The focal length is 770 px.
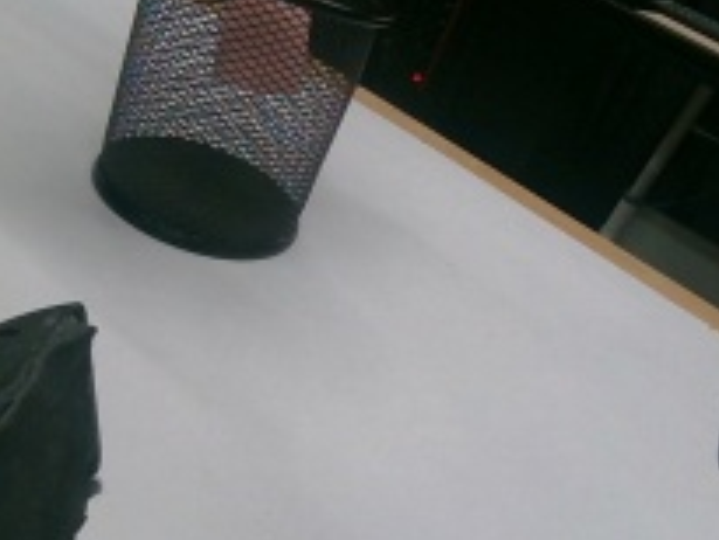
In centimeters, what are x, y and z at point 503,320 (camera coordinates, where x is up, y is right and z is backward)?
(-2.2, 6.1, -32.4)

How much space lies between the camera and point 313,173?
0.939 feet

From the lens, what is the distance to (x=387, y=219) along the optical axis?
0.36 meters

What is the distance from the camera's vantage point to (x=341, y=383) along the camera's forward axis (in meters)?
0.24

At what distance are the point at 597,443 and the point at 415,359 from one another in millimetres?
72

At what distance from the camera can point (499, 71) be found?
1.81 metres

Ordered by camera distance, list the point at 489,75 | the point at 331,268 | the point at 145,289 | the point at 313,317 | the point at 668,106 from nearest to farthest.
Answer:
the point at 145,289, the point at 313,317, the point at 331,268, the point at 668,106, the point at 489,75

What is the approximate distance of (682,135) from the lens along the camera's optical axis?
158.3cm

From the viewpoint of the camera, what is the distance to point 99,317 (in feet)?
0.73

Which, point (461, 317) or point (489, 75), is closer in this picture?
point (461, 317)

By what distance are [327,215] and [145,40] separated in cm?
11.7

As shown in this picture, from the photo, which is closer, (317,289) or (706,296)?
(317,289)

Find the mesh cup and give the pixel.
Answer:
[233, 89]

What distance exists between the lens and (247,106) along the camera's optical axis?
0.25 metres

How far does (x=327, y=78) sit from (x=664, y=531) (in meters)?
0.18

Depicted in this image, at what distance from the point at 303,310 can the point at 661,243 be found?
1.56 metres

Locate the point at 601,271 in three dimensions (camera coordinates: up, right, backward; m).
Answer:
(-0.001, 0.133, -0.423)

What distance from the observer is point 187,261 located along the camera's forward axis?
0.875ft
